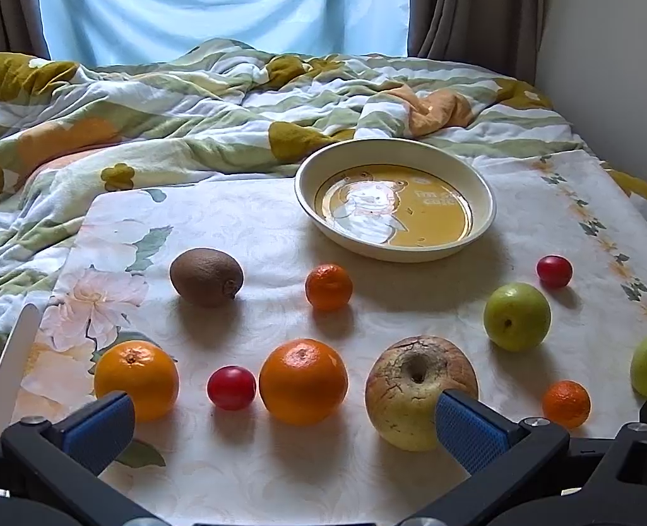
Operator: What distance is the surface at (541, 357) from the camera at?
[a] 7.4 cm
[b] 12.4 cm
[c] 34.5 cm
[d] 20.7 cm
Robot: c
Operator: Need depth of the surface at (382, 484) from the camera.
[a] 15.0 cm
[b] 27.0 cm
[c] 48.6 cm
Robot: b
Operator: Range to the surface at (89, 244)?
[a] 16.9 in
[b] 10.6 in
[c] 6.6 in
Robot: a
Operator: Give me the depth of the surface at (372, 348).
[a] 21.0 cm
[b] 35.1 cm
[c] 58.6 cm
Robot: b
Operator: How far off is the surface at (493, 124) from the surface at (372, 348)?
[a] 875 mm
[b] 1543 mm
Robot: a
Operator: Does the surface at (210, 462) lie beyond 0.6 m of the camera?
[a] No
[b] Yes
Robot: a
